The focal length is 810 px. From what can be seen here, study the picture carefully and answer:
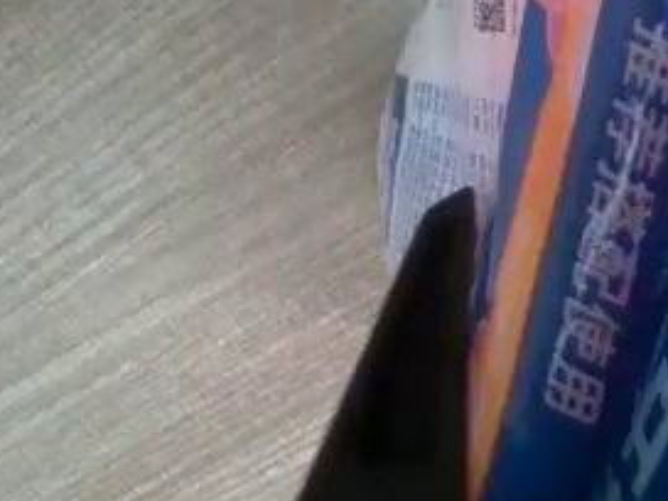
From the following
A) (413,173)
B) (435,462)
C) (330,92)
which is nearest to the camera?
(435,462)

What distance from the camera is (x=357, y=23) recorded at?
18.5cm

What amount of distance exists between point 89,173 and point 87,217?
0.42 inches

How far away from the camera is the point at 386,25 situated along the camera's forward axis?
0.184 meters

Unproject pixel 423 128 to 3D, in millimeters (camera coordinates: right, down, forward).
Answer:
(17, -22, 148)

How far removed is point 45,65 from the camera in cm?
20.7

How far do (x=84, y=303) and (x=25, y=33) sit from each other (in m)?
0.065

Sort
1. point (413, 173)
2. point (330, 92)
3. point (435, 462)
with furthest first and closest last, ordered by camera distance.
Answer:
1. point (330, 92)
2. point (413, 173)
3. point (435, 462)

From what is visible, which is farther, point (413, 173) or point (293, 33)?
point (293, 33)

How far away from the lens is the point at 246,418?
207mm

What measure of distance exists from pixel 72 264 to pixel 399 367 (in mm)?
138

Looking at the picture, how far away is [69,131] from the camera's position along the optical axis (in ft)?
0.681

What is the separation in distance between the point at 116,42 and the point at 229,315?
69mm

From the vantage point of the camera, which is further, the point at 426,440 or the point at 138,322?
the point at 138,322

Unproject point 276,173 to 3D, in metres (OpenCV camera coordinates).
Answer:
(-0.012, -0.018, 0.196)

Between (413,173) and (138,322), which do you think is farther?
(138,322)

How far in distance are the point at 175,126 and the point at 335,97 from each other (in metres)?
0.039

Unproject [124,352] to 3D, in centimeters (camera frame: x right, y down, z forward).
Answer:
(-5.0, 2.5, 21.3)

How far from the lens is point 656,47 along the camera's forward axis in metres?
0.057

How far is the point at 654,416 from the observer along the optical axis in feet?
0.210

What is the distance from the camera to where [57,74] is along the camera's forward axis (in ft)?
0.677

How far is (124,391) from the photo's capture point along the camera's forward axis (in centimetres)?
21.5

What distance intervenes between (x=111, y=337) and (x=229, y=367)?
0.099ft
